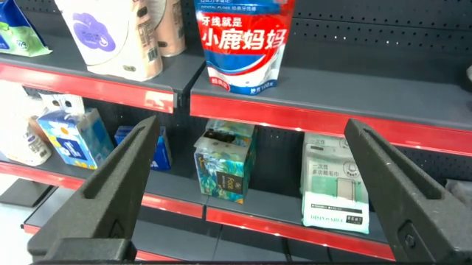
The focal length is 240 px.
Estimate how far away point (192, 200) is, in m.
0.703
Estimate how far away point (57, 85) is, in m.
0.486
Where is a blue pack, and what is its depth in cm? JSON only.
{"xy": [74, 136], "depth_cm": 67.7}
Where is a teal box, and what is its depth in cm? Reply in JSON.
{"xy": [224, 162], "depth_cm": 59.7}
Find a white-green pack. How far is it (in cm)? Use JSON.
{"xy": [335, 187], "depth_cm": 66.7}
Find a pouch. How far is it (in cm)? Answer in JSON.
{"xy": [243, 44], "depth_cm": 38.6}
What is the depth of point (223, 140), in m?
0.628
